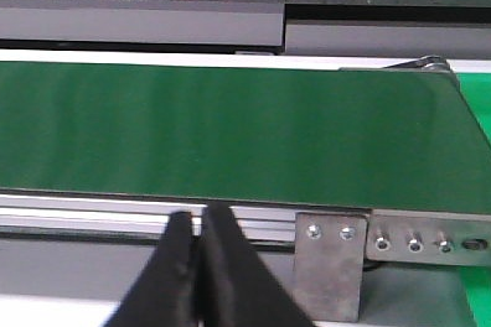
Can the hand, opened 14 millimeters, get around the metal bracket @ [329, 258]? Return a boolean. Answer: False
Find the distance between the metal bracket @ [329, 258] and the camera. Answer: 29.2 centimeters
